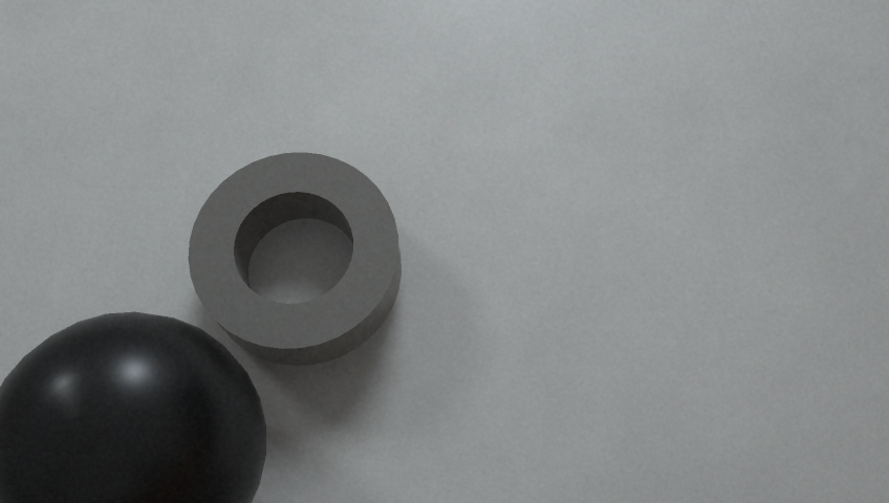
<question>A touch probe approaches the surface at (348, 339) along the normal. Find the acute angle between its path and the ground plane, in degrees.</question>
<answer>approx. 0 degrees</answer>
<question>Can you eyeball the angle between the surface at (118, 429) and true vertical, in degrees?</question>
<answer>approx. 79 degrees</answer>
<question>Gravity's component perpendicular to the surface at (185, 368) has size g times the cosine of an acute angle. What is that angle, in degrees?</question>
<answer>approx. 48 degrees</answer>
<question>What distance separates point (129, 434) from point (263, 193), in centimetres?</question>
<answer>approx. 8 cm</answer>
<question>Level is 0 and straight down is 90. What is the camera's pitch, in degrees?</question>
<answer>approx. 70 degrees</answer>
